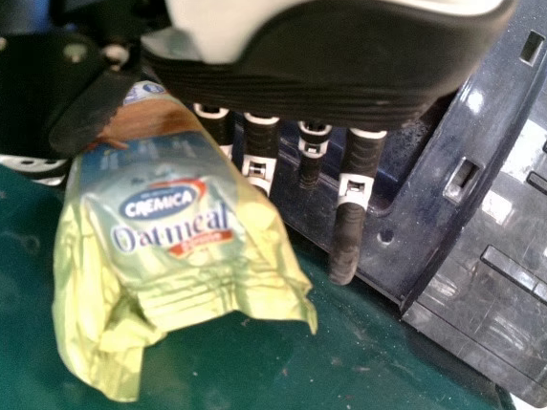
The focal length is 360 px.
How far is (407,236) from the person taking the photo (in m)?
0.19

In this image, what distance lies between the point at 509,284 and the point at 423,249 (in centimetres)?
5.1

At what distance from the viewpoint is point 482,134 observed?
17.3cm

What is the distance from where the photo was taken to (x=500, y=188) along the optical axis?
14.5 cm

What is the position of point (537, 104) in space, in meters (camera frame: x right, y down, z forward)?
(0.123, -0.048, 0.135)

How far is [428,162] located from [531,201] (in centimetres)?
6.0

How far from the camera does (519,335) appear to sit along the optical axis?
14.2cm

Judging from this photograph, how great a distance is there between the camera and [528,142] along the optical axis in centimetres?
13.9

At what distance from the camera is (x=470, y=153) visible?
175mm

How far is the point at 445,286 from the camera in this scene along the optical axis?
0.16 metres

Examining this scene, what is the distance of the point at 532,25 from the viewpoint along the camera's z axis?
15.8 centimetres

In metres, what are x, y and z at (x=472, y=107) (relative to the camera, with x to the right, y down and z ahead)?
(0.110, -0.055, 0.175)

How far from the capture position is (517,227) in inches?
5.60

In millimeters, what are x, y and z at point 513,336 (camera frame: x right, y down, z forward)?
(116, 65, 143)

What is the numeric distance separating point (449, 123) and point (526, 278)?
92mm

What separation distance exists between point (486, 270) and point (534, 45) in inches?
5.23

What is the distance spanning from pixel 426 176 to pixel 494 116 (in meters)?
0.05

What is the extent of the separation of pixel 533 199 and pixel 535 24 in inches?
4.32
